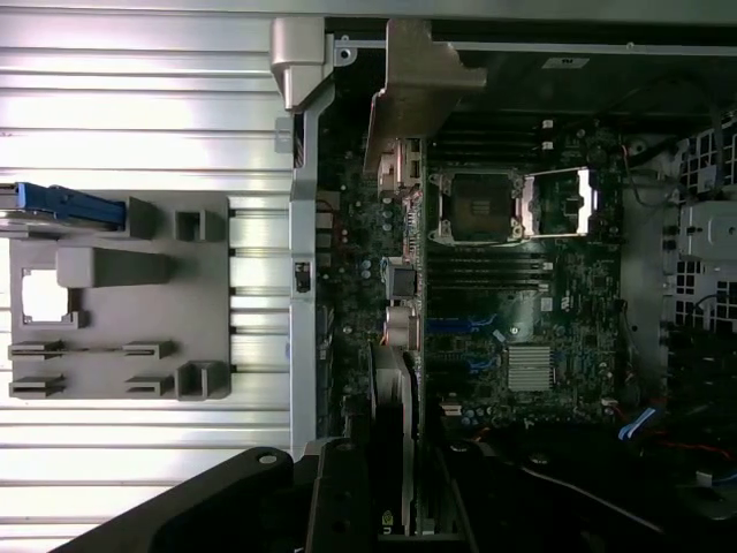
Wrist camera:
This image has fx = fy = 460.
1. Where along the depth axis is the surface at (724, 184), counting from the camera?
Approx. 40.0 cm.
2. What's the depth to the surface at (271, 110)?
Approx. 45.5 cm.
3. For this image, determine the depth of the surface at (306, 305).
Approx. 29.5 cm.
